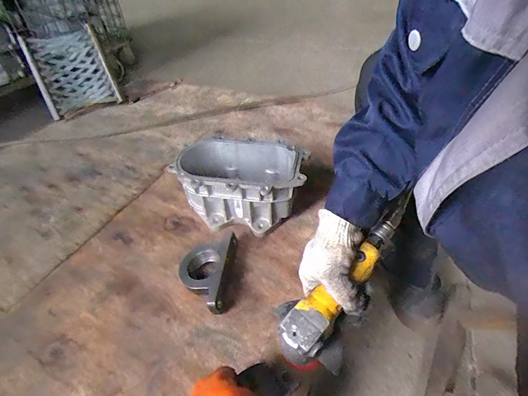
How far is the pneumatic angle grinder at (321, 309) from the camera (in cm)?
38.8
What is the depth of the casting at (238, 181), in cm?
64.5
